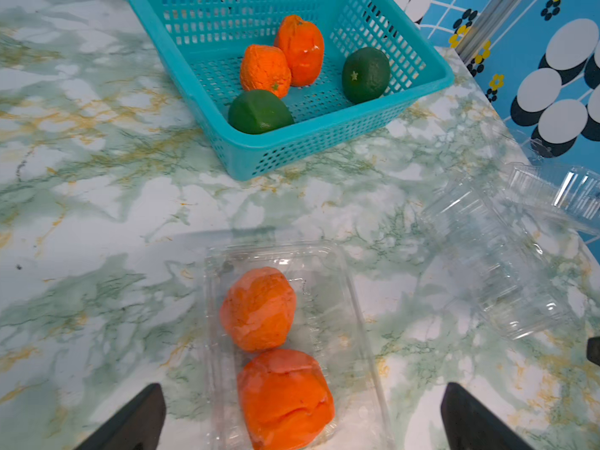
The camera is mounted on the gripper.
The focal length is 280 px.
Question: If the orange at column 285, row 396 were moved to exactly where the green fruit at column 367, row 69 is, would it look smaller in the photo?
Answer: yes

Question: To close the sideways distance to the green fruit at column 367, row 69, should the arm shift right or left as seen by the wrist camera?
Answer: right

Question: A puck slides from the teal basket at column 201, row 32 horizontally toward the left border of the image. Will it go over the image's central vertical line?
Answer: no

Question: From the camera's point of view, which way should the gripper move to get away from the green fruit at column 367, row 69, left or right?
Answer: left

Question: Which of the orange at column 285, row 396 or the green fruit at column 367, row 69 could the wrist camera touch with a shorter straight move?
Answer: the orange

